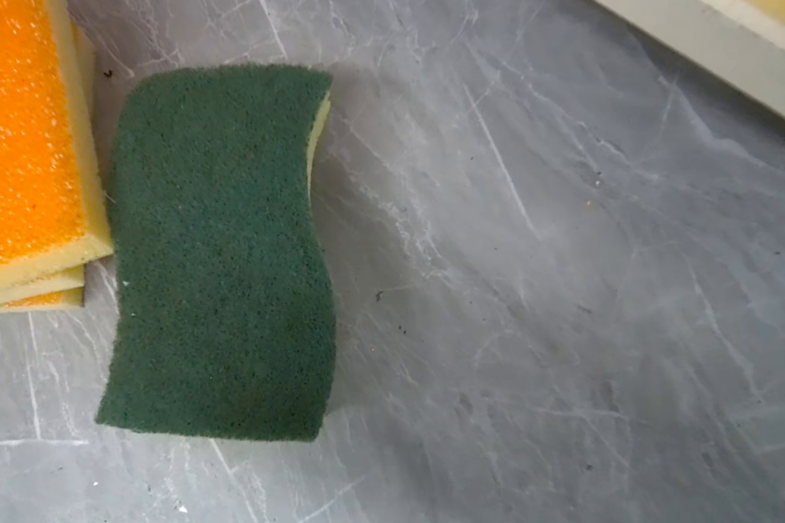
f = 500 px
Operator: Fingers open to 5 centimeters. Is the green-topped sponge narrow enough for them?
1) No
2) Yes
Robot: 1)
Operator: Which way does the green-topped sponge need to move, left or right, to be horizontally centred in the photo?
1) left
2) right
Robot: 2)
